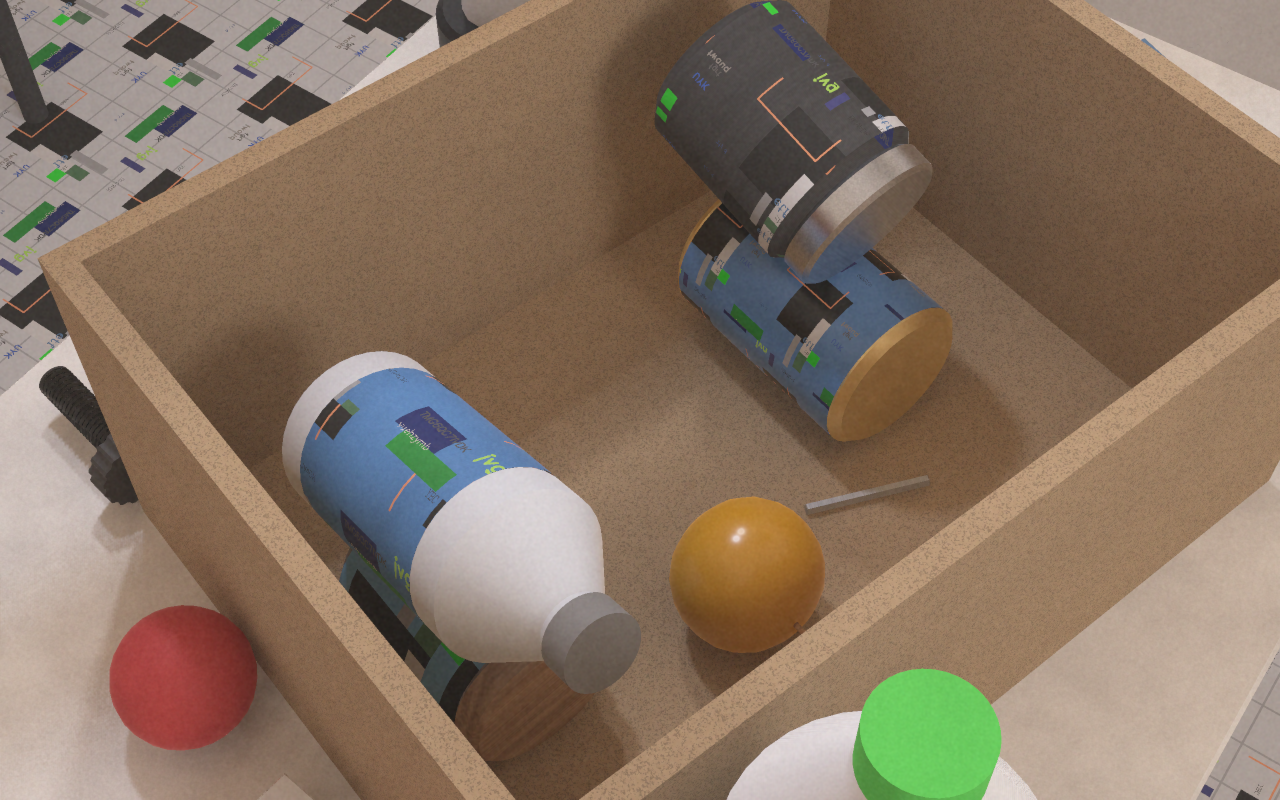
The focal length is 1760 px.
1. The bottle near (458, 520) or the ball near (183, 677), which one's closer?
The bottle.
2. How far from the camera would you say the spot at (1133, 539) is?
About 69.4 cm.
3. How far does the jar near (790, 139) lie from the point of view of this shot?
About 69.8 cm.
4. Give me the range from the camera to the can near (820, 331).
About 74.8 cm.
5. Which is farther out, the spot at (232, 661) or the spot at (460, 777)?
The spot at (232, 661).
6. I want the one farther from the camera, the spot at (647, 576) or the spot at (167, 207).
The spot at (647, 576).
